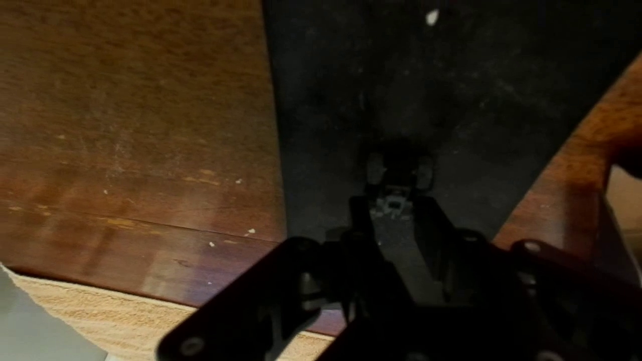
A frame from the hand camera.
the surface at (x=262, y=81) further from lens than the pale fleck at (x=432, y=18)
Yes
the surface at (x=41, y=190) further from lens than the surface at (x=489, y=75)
Yes
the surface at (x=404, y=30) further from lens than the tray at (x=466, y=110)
No
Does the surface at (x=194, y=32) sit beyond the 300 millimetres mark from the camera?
No
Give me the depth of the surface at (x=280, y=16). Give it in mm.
Looks like 120 millimetres.
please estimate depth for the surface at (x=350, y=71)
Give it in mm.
It's about 133 millimetres away.
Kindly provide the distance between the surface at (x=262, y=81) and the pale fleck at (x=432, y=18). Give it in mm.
Estimated: 65 millimetres.
